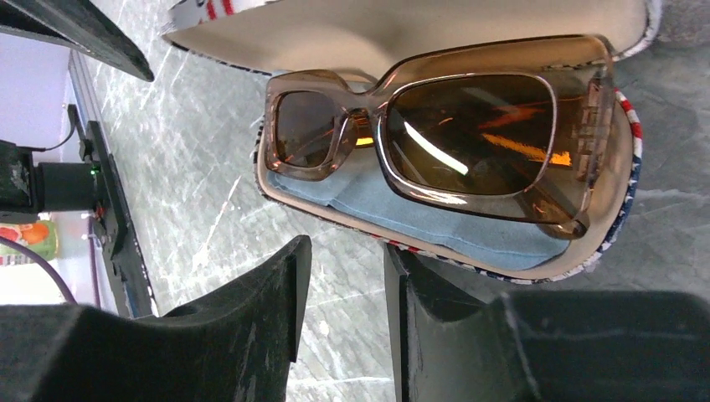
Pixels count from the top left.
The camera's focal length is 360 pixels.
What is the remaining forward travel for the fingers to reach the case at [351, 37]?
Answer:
2.3 centimeters more.
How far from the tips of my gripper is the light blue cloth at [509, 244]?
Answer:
Roughly 7.0 centimeters.
